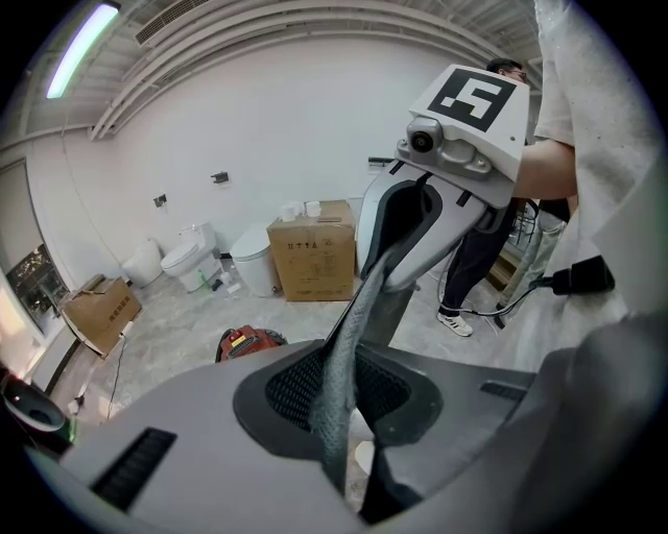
The surface at column 294, row 193 is how far from the camera? Give it in cm. No need to be exact. around 164 centimetres
The surface at column 434, row 196 is how far from the camera? Give it in cm. No need to be exact. around 11 centimetres
The surface at column 206, row 147 is how far from the camera? Give it in cm. No need to be exact. around 126 centimetres
The surface at column 307, row 265 is how far from the camera? Give it in cm. No need to be exact. around 109 centimetres
The surface at column 201, row 166 is how far from the camera? Give it in cm. No need to be exact. around 137 centimetres
The surface at column 275, row 321 is how far from the camera? Give it in cm. No need to be exact. around 114 centimetres
Checking: how far is the surface at column 384, row 220 from my camera right now? Give it in cm. No need to be exact. around 13 centimetres
Report the point-to-point distance between the surface at column 307, row 265 and the surface at column 206, row 147. Give it in cm. No need to be exact. around 186 centimetres
